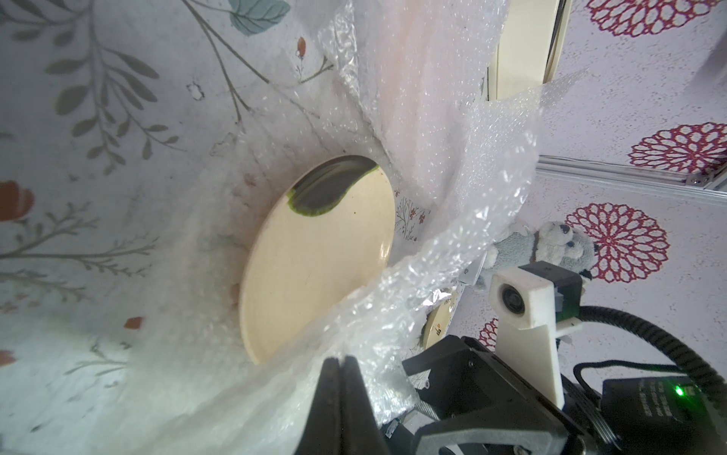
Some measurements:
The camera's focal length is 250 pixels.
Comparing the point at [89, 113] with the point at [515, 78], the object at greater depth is the point at [515, 78].
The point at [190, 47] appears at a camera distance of 4 in.
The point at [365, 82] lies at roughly 6 in from the camera.
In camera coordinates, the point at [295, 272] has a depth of 6 in.
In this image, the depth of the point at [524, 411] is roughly 6 in.
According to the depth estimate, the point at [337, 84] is 6 in from the camera.
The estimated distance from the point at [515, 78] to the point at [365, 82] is 12 in.
